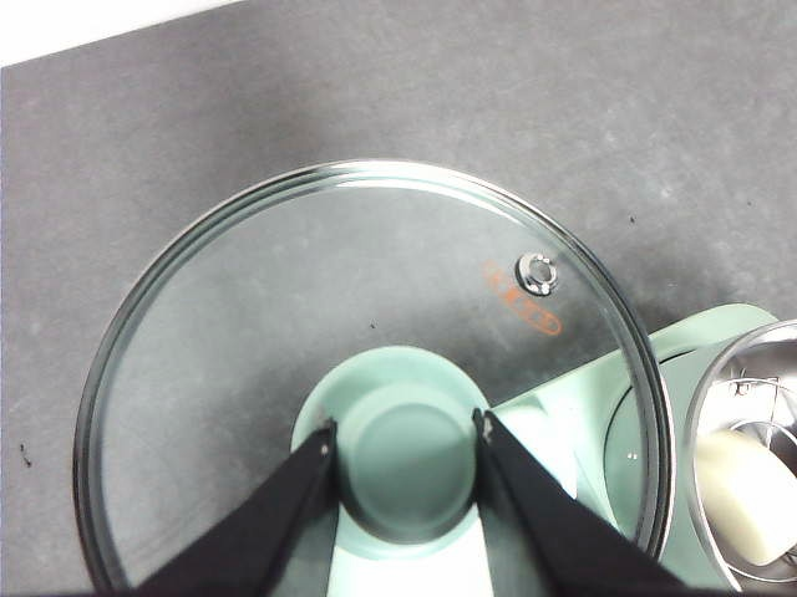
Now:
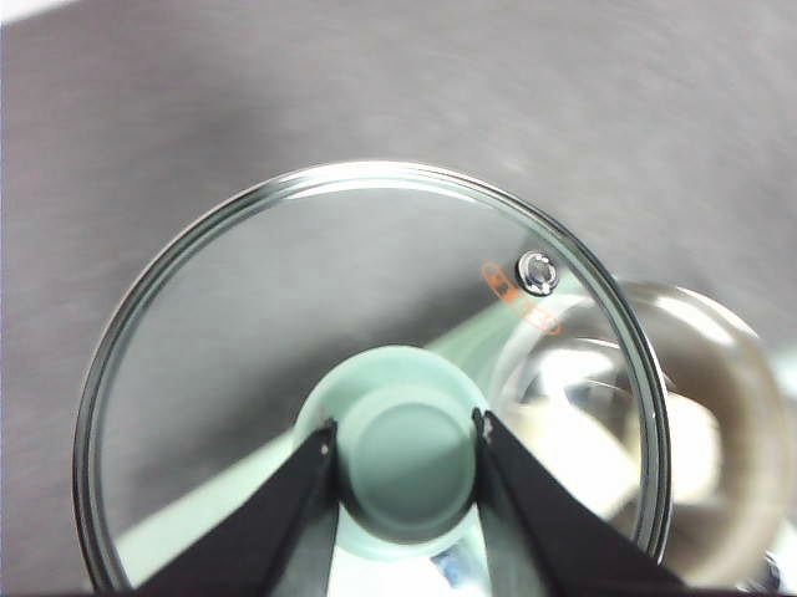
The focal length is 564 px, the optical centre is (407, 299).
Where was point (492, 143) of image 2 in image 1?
[650, 170]
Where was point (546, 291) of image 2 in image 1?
moved
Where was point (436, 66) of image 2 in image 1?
[600, 89]
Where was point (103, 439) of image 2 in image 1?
moved
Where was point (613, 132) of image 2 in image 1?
[772, 172]
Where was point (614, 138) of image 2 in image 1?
[773, 178]
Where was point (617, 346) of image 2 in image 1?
moved
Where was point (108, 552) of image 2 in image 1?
moved
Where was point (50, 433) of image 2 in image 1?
[219, 394]
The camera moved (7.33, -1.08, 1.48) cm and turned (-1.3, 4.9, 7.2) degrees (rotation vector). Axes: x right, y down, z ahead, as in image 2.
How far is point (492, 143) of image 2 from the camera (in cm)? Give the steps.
Same point in image 1: (650, 170)
Lens distortion: small
With the camera's turn undone = (650, 170) rotated by (1.3, -4.9, -7.2) degrees = (578, 135)
Disparity in x = 578 - 492 = 86 px
Pixels from centre = 578 - 407 = 171 px
Depth = (focal length * move right - pixels from centre * move ahead) / disparity = (564 * 7.33 - 171 * 1.48) / 86 = (4134.12 - 253.08) / 86 = 3881.04 / 86 = 45.1 cm
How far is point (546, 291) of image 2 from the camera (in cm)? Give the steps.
Same point in image 1: it moved, so can't triangulate
Depth by eye: about 17.7 cm
